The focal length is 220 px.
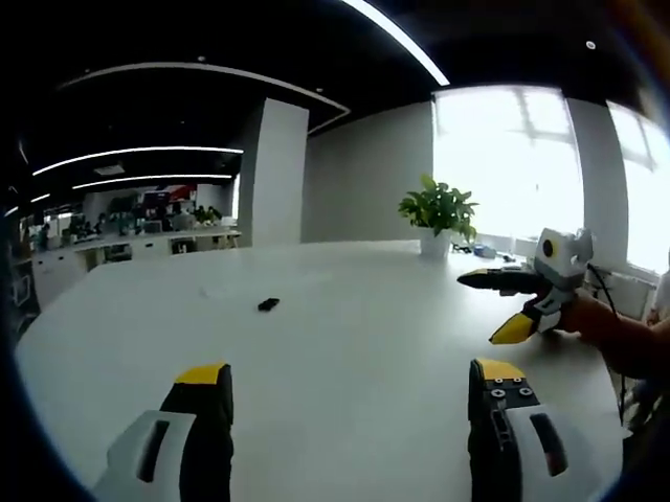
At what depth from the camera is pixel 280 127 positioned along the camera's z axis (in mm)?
2318

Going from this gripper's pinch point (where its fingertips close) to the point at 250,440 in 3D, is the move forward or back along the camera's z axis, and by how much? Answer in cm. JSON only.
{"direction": "back", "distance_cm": 2.4}

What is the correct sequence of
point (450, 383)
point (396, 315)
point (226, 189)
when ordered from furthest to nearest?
point (226, 189) > point (396, 315) > point (450, 383)

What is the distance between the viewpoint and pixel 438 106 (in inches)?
80.99

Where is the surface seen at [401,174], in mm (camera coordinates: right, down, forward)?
(680, -1079, 2473)

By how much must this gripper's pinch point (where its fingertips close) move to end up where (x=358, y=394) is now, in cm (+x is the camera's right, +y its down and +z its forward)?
(1.4, 5.8, 3.5)

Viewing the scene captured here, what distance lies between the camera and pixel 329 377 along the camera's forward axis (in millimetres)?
182

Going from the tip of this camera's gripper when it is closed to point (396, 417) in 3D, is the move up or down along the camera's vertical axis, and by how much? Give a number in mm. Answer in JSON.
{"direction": "down", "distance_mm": 64}

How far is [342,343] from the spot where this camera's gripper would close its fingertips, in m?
0.124

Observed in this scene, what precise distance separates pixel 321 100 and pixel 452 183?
204.6 cm

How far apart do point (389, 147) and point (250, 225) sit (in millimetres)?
1981

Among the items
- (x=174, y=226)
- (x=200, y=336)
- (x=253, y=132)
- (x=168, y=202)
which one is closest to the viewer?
(x=200, y=336)

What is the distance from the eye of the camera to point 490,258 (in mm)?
1008

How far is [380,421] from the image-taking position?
5.10 inches

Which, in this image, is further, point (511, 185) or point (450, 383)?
point (511, 185)

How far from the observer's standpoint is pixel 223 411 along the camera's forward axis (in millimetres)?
62

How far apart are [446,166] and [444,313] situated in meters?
2.426

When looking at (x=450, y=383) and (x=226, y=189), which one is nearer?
(x=450, y=383)

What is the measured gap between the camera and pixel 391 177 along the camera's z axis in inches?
101.28

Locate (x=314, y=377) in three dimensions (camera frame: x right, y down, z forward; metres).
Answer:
(-0.028, 0.102, 0.180)

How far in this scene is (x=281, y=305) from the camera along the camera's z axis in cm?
33.8

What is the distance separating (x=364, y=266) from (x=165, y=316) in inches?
20.96

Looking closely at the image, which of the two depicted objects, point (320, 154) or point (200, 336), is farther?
point (320, 154)

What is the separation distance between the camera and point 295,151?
2557mm

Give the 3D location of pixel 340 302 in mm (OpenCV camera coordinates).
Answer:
(-7, 65, 365)

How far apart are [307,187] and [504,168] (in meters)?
3.004

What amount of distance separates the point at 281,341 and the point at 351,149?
3.180 metres
